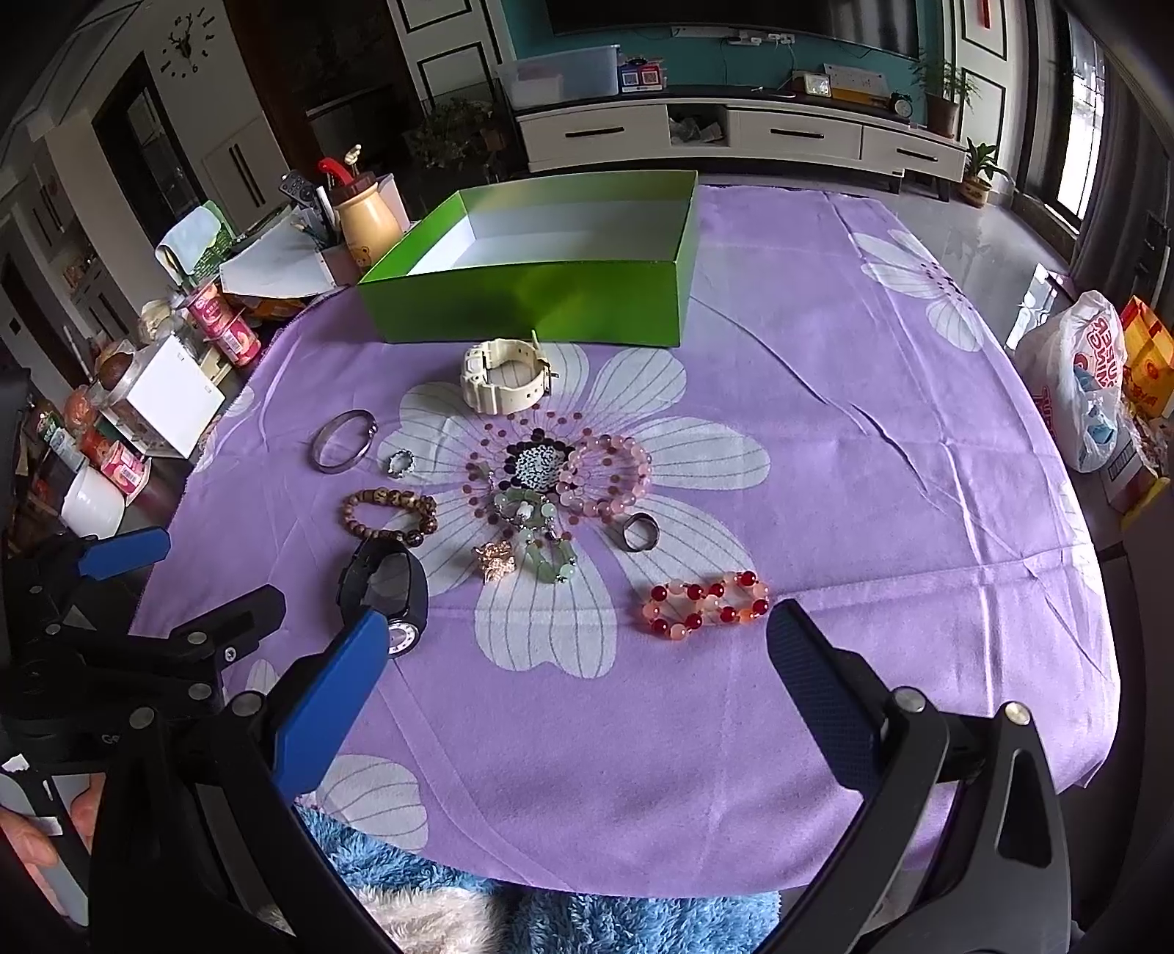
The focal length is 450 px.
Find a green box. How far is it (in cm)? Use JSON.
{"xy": [577, 263], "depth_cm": 27.8}
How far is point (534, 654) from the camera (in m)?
0.216
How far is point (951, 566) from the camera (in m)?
0.190
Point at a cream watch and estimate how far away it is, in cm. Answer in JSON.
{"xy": [486, 398], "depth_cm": 29.3}
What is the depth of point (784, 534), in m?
0.226
